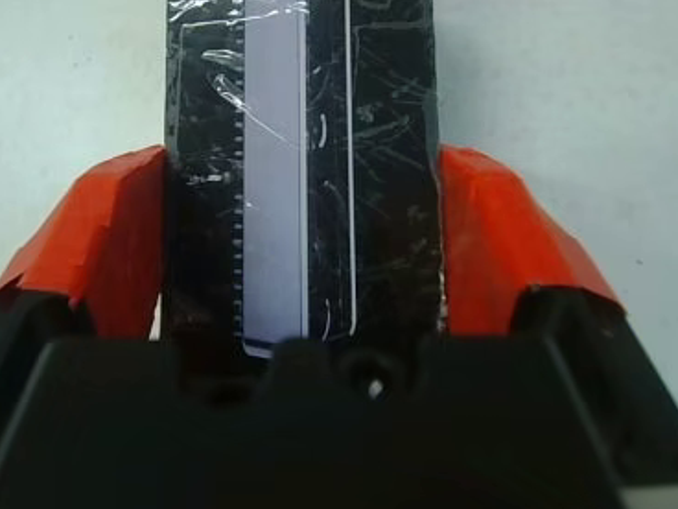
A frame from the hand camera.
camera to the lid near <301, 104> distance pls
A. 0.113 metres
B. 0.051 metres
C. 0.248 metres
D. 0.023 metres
A
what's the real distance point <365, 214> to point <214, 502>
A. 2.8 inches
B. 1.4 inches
A
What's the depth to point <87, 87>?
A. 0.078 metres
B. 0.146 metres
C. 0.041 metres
B
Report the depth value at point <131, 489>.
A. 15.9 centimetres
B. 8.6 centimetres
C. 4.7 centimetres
C
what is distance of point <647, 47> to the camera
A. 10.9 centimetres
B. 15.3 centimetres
B
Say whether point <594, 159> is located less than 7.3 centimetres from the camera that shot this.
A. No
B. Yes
A
